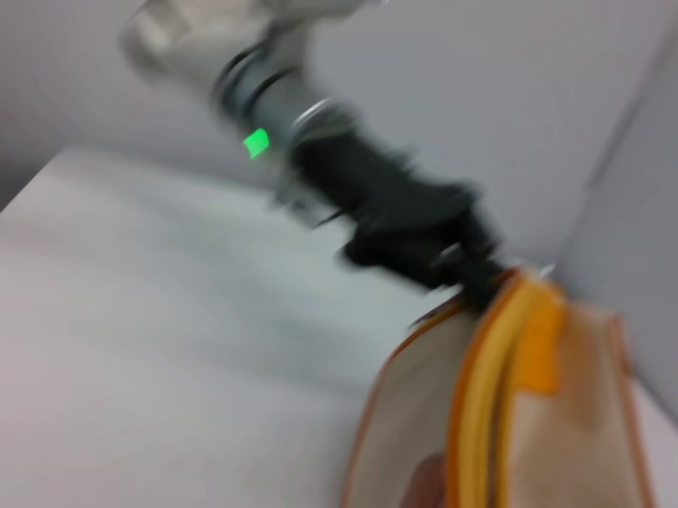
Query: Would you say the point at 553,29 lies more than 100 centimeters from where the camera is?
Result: Nope.
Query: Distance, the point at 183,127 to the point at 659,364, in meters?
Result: 0.639
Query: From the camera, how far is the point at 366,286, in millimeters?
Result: 724
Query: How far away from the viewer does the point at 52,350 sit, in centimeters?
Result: 47.4
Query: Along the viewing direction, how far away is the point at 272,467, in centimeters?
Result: 44.4
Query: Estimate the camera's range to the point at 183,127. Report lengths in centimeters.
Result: 80.9
